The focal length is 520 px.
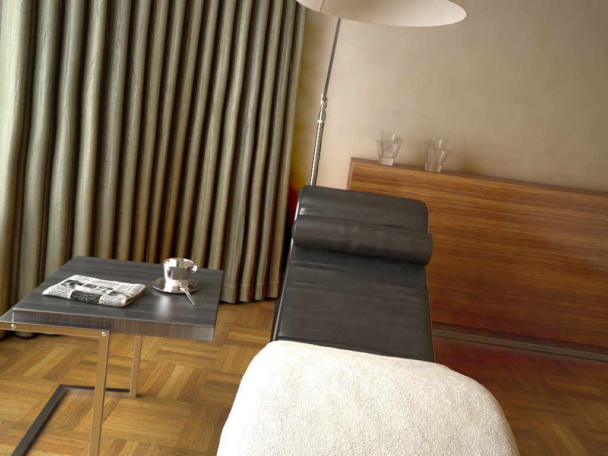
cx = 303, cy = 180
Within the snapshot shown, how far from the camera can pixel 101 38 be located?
2.21 metres

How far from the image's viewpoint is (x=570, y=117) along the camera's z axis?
10.4ft

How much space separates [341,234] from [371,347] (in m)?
0.46

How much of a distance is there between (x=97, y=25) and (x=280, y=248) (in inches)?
61.5

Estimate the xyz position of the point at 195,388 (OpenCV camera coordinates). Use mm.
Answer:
(-424, 813, 2051)

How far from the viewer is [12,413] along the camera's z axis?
1.75 m

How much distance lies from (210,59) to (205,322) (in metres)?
1.59

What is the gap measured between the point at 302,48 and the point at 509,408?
81.7 inches

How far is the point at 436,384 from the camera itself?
1.26m

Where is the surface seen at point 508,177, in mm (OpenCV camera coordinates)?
(1258, -18, 3226)

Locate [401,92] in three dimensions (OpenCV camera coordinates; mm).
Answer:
(593, -537, 3203)

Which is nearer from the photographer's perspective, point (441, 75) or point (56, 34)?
point (56, 34)

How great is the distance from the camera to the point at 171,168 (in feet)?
8.68

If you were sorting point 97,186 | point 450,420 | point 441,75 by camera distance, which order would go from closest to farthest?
point 450,420 < point 97,186 < point 441,75

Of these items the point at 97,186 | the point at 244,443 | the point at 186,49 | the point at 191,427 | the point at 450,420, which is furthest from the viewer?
the point at 186,49

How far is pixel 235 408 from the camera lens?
3.80 ft

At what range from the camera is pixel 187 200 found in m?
2.74

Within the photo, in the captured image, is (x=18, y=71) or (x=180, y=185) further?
(x=180, y=185)

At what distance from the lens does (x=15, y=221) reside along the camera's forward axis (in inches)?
86.9

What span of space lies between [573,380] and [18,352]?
8.36 feet

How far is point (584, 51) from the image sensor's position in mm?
3119

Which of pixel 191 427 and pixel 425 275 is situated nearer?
pixel 191 427

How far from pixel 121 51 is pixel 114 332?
1.35 metres
